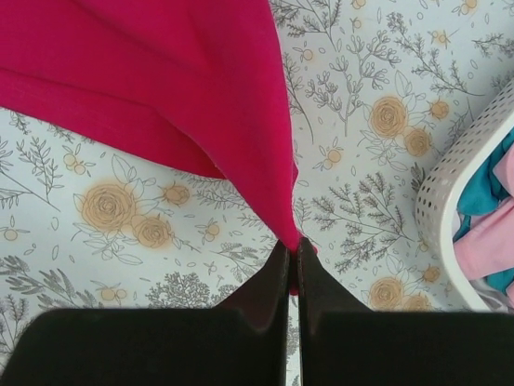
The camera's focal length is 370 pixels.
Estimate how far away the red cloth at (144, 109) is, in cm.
28.3
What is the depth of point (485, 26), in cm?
36.0
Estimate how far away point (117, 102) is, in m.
0.28
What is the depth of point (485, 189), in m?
0.31
